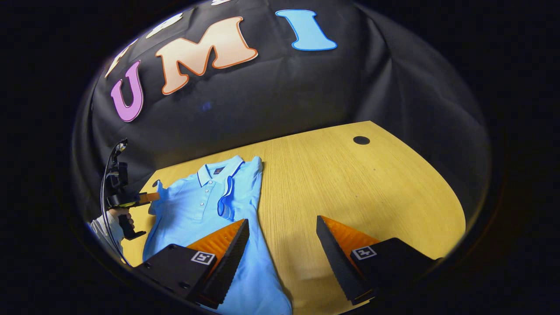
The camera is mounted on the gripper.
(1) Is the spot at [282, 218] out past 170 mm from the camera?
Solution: yes
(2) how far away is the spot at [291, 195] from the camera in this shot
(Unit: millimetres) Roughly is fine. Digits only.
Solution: 281
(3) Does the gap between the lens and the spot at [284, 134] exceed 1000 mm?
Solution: no
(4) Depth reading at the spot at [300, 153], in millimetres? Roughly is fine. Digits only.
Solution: 402
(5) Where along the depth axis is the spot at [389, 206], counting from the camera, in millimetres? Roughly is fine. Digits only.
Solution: 191
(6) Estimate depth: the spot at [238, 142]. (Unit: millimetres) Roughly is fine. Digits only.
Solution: 514
